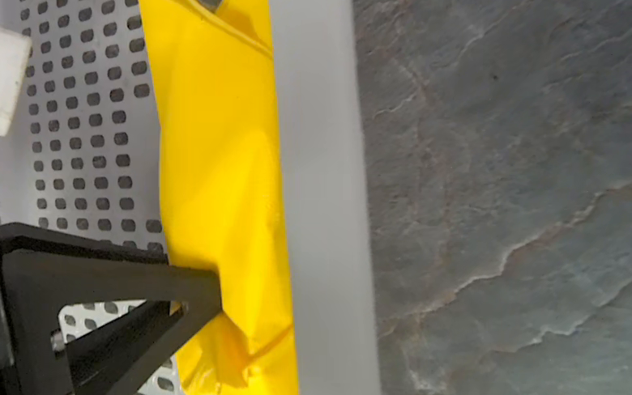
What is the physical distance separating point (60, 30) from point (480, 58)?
19.5cm

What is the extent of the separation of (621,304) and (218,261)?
4.48 inches

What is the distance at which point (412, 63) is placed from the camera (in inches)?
7.32

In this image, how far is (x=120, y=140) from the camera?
0.249m

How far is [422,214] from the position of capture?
0.632 feet

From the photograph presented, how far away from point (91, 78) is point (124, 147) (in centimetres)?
4.0

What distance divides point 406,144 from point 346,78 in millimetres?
103

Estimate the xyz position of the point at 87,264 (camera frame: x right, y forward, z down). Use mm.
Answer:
(-72, 165, 20)

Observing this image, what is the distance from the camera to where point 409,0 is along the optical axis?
7.18 inches

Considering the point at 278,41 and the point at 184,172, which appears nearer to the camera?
the point at 278,41

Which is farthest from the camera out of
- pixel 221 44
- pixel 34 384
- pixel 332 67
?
pixel 221 44

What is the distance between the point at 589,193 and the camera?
0.173 m

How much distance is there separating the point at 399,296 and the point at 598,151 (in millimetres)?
70

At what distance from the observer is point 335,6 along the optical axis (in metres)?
0.090

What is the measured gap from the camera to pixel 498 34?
0.175 metres

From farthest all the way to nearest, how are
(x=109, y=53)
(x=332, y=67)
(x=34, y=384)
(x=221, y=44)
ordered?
(x=109, y=53)
(x=221, y=44)
(x=34, y=384)
(x=332, y=67)

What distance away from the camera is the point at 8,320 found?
140 mm

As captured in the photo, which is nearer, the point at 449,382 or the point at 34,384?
the point at 34,384

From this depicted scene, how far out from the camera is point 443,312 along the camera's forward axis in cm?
19.4

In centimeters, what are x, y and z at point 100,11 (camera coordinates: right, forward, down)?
(-10.2, 23.8, -8.3)

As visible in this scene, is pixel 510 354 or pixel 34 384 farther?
pixel 510 354

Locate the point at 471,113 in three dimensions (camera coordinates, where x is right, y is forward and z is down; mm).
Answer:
(45, 181, -25)

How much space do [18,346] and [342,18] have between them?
4.81 inches
